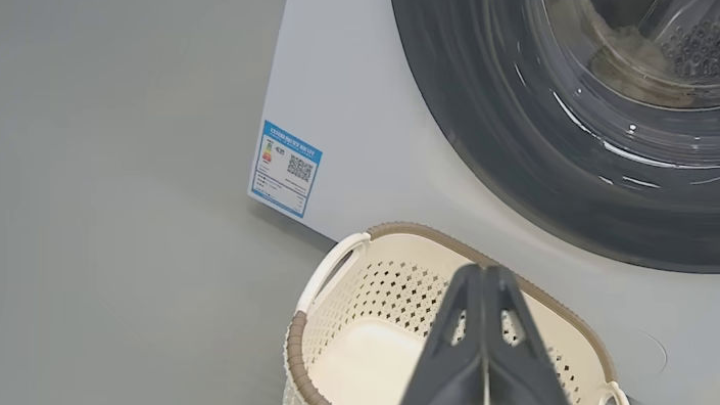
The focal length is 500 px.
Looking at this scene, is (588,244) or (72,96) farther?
(72,96)

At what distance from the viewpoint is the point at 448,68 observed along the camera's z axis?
0.337m

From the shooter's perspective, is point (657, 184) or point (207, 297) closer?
point (657, 184)

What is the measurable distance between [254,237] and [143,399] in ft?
0.586

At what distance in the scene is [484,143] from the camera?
0.365 m

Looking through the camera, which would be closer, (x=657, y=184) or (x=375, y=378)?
(x=657, y=184)

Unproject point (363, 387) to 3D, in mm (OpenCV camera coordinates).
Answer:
(4, 171, 481)

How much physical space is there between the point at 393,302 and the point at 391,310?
0.011m

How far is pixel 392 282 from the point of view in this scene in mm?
491

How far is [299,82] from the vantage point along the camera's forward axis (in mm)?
424

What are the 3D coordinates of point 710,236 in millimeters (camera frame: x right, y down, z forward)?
(264, 27, 337)

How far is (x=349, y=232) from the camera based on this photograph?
0.522 m

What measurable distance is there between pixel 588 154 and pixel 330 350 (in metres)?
0.299

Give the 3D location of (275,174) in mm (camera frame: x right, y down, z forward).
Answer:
(-77, -26, 503)

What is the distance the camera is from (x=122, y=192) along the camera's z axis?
0.543 m

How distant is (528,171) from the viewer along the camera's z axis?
1.216 ft

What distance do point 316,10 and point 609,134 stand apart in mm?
238

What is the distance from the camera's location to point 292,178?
0.499 metres

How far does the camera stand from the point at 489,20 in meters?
0.323

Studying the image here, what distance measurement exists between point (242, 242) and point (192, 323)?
0.097 metres

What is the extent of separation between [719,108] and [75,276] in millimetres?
535
